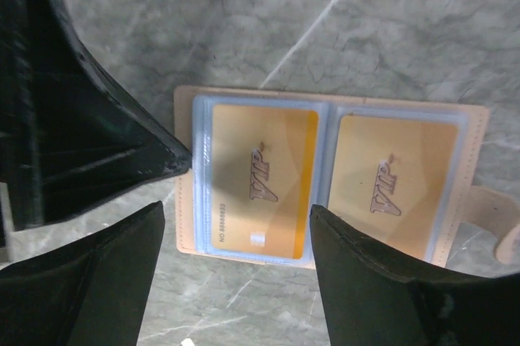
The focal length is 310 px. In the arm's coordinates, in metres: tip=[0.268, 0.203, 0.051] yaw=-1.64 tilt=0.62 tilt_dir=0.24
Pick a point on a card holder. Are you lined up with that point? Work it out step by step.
Card holder: pixel (474, 148)
Where the gripper would land if lowered straight down: (250, 187)
Gap right in the picture ≈ 0.115 m
Gap up in the picture ≈ 0.027 m
Picture right, in the arm's axes = (cos(yaw), sin(yaw)) = (cos(-1.64), sin(-1.64)) = (-0.069, -0.998)
Picture up, in the arm's axes = (-sin(yaw), cos(yaw)) = (0.998, -0.069)
Move = gap right · picture right + gap up · picture up = 0.115 · (-0.069, -0.998) + 0.027 · (0.998, -0.069) = (0.019, -0.117) m
Goal = tip + move = (0.268, 0.203) + (0.019, -0.117) = (0.287, 0.086) m
Distance to move = √(0.019² + (-0.117)²) = 0.119 m
Lined up (within 0.02 m)? 0.119 ≥ 0.02, so no
